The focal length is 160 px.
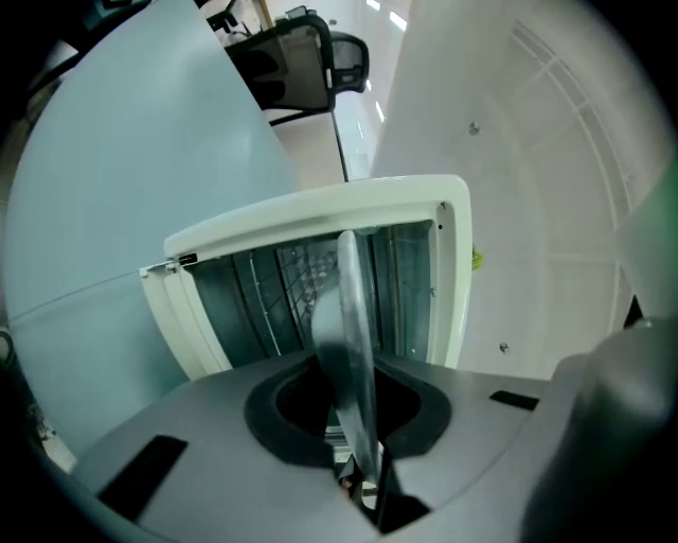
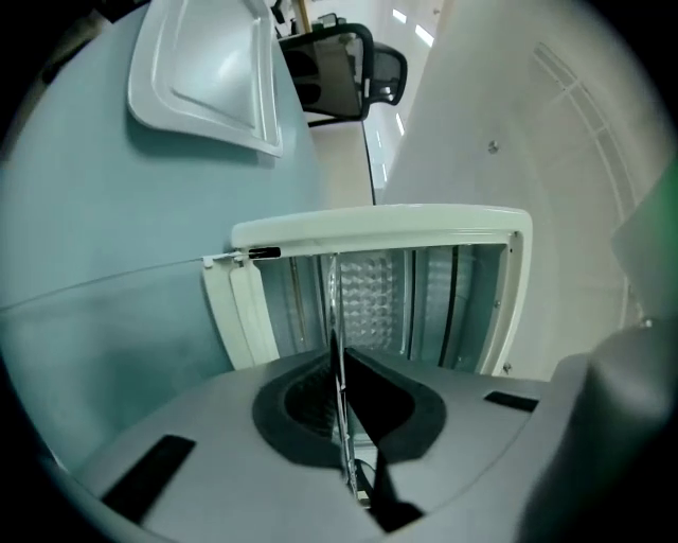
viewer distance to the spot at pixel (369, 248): 10.7cm
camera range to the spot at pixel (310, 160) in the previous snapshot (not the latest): 74.9cm
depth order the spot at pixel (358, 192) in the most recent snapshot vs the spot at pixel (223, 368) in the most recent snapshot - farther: the spot at pixel (358, 192) in the most recent snapshot
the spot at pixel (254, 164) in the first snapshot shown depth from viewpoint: 31.9cm
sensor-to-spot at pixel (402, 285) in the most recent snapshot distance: 35.9cm
